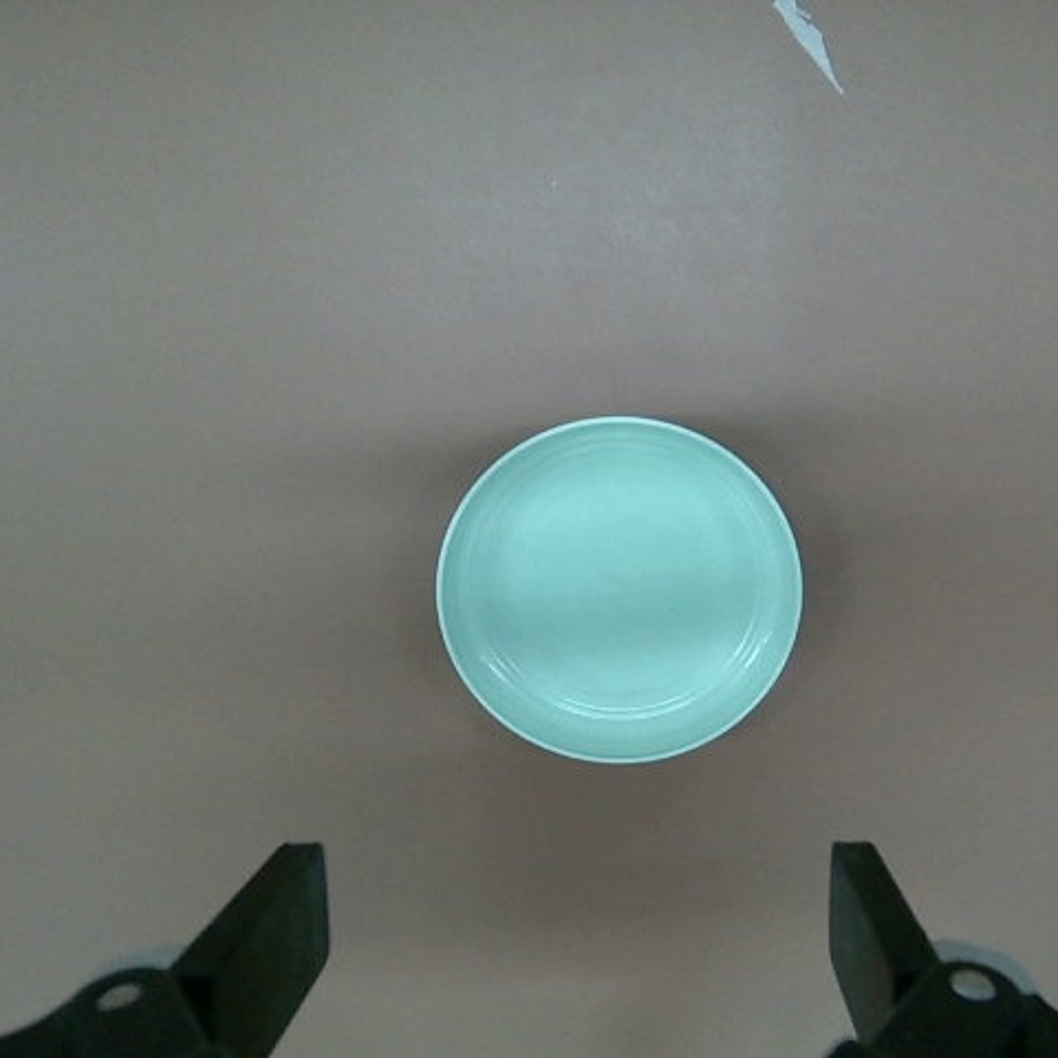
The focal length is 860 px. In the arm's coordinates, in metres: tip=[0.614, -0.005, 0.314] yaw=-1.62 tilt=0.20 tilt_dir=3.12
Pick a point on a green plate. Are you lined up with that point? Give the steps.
Green plate: pixel (620, 589)
Spot straight below the gripper: (612, 487)
Offset right in the image ~ 0.004 m
Offset up in the image ~ -0.059 m
Image right, in the arm's axes = (cos(yaw), sin(yaw)) = (cos(-1.62), sin(-1.62)) = (-0.049, -0.999)
Image up, in the arm's axes = (-sin(yaw), cos(yaw)) = (0.999, -0.049)
Move = offset right * image right + offset up * image up = 0.004 * (-0.049, -0.999) + (-0.059) * (0.999, -0.049) = (-0.059, -0.001) m
New position = tip + move = (0.614, -0.005) + (-0.059, -0.001) = (0.555, -0.006) m
Length of the move = sqrt((-0.059)**2 + (-0.001)**2) = 0.059 m
Lined up (within 0.02 m)? 0.059 >= 0.02, so no
